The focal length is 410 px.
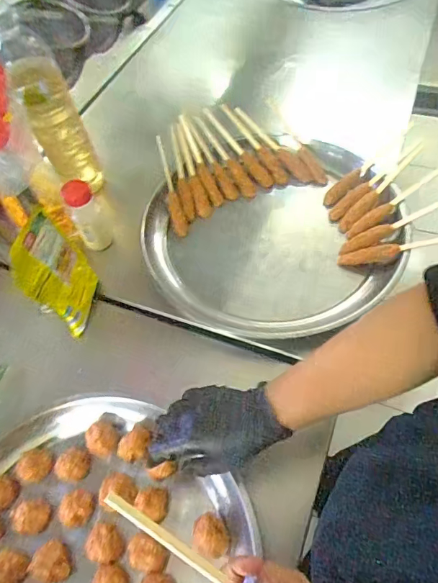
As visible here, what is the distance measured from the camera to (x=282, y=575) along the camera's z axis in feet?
1.07

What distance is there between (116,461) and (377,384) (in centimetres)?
33.4

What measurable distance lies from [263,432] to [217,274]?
312 mm

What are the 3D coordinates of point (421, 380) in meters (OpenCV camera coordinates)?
(0.202, 0.089, 0.414)

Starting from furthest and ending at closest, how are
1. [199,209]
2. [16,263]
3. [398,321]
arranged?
[199,209], [16,263], [398,321]

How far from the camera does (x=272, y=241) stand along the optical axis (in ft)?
2.38

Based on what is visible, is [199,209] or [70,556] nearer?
[70,556]

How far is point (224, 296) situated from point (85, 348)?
244 mm

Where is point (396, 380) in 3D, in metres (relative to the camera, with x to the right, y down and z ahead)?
(0.178, 0.089, 0.415)

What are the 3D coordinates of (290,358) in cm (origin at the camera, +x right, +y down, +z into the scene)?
(10.5, 9.8, 60.7)

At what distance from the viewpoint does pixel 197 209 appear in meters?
0.76

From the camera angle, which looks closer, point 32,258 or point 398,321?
point 398,321

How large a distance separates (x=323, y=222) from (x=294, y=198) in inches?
3.24

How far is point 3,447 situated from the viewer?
54.7 centimetres

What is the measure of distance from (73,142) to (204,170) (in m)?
0.24

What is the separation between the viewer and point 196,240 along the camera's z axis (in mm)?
725

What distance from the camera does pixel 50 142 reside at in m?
0.72

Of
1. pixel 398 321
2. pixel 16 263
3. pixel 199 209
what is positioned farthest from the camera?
pixel 199 209

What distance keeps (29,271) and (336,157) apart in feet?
1.87

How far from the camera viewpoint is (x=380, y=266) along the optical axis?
2.138ft

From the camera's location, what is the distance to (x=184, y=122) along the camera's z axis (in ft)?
2.75

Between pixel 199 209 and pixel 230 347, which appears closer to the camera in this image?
pixel 230 347

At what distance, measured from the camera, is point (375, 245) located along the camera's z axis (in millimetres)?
660
